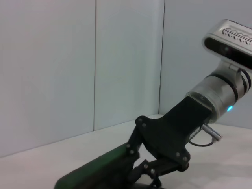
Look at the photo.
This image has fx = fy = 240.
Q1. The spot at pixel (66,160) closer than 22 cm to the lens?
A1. no

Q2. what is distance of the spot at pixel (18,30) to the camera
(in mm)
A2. 475 mm

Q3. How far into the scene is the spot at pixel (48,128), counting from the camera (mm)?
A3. 559 mm

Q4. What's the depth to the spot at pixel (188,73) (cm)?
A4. 90.9 cm

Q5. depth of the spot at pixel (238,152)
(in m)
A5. 0.571 m

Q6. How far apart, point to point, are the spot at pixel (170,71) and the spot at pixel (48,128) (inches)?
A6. 22.1 in

